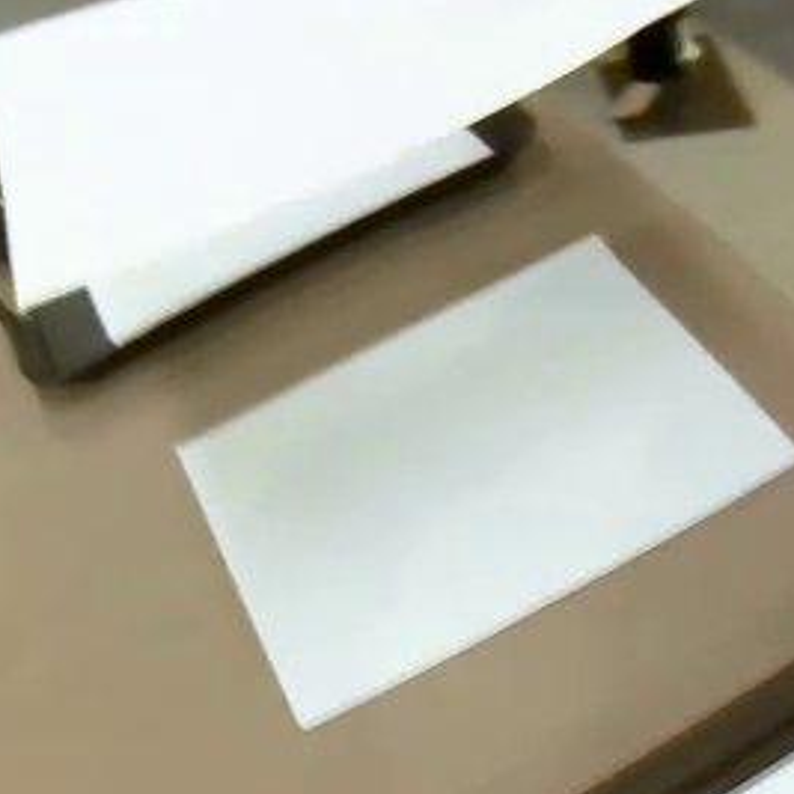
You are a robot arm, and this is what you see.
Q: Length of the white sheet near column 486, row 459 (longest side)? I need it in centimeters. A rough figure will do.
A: 29 centimeters
